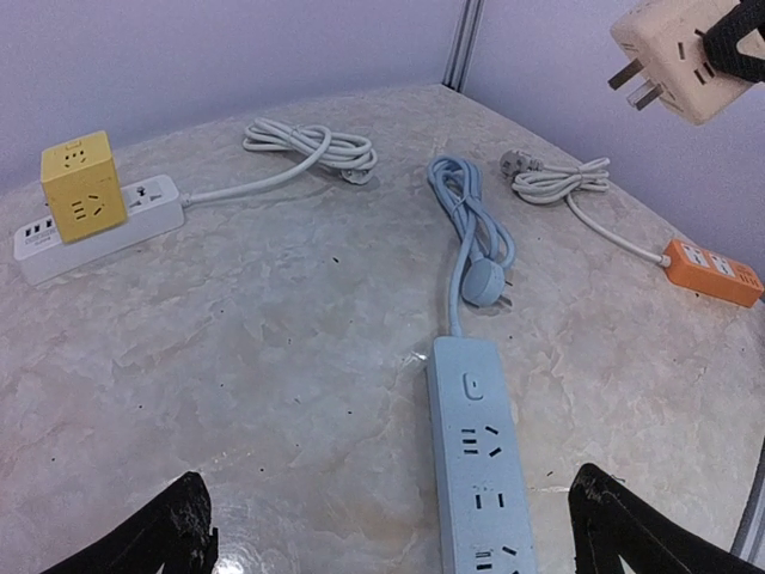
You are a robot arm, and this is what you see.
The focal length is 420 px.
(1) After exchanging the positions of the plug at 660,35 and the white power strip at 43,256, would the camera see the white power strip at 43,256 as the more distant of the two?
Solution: No
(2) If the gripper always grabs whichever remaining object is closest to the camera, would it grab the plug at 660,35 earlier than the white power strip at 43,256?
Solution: Yes
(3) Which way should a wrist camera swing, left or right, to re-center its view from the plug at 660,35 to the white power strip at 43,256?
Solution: Left
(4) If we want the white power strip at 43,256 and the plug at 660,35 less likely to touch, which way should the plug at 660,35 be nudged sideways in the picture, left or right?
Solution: Right
